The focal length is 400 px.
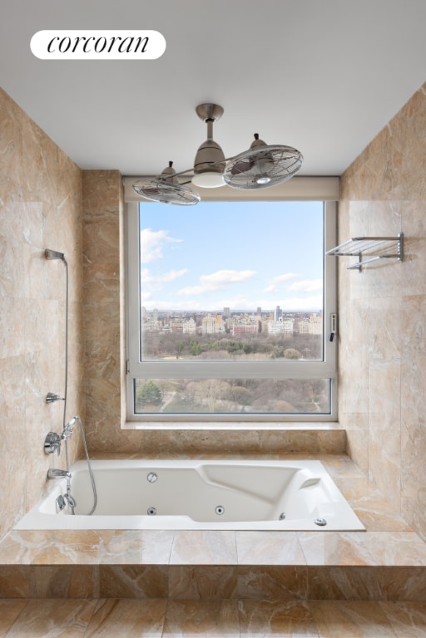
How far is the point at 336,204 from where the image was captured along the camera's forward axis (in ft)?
9.23

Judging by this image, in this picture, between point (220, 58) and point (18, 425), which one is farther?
point (18, 425)

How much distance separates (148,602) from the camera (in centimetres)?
153

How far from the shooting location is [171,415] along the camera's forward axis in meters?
2.84

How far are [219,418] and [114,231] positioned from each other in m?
1.48

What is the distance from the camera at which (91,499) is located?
2369 mm

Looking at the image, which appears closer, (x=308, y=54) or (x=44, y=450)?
(x=308, y=54)

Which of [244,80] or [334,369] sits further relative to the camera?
[334,369]

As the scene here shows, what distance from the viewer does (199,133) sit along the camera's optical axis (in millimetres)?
2090

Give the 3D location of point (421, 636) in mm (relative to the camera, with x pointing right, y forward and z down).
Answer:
(700, 1343, 1069)

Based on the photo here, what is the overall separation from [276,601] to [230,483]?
896 mm

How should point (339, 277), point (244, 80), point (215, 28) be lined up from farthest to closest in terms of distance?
1. point (339, 277)
2. point (244, 80)
3. point (215, 28)

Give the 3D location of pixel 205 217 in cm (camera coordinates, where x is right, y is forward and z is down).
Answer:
(-5, 285, -73)

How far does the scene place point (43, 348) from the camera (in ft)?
6.81

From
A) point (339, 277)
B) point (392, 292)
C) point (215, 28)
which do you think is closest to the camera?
point (215, 28)

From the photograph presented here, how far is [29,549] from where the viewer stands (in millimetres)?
1637

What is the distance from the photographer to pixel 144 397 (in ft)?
9.42

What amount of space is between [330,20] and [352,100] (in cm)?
55

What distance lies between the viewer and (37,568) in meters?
1.54

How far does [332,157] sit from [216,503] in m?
2.20

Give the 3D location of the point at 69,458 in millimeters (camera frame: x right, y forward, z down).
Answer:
(-865, 2408, 840)

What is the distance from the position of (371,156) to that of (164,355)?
5.93 feet

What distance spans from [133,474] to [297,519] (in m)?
1.01
